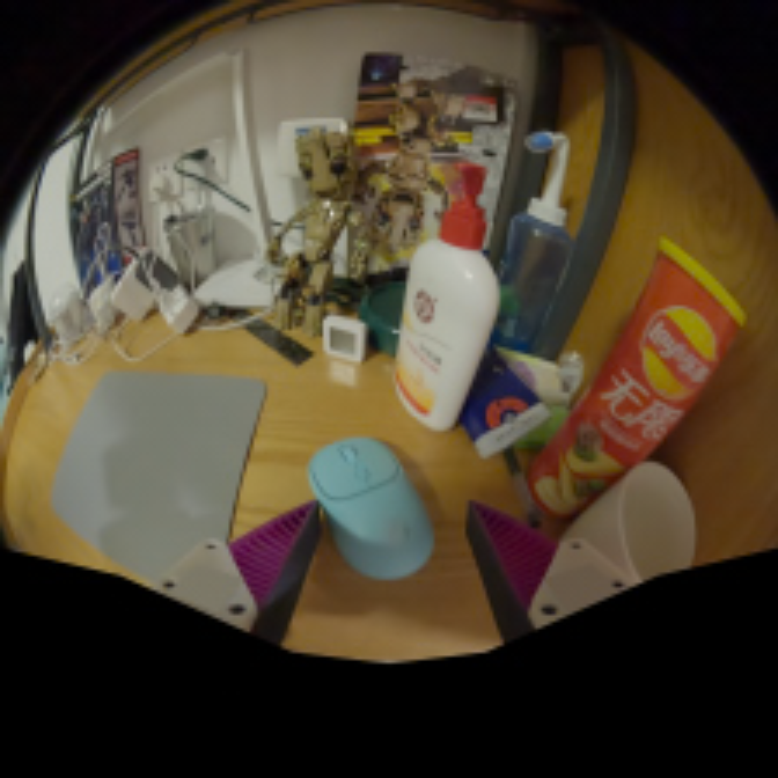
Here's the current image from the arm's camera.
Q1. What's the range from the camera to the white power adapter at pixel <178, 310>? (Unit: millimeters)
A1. 297 mm

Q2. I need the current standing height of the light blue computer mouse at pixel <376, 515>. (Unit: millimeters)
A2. 27 mm

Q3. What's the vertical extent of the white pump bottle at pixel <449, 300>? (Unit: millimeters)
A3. 175 mm

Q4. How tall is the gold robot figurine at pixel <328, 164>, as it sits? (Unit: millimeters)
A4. 216 mm

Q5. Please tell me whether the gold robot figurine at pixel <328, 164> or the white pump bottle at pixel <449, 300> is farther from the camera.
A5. the gold robot figurine

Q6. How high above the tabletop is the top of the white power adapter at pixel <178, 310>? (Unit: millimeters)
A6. 49 mm

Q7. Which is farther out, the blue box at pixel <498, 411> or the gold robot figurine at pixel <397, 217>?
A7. the gold robot figurine

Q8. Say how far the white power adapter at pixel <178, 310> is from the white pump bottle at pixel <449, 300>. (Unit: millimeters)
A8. 321 mm

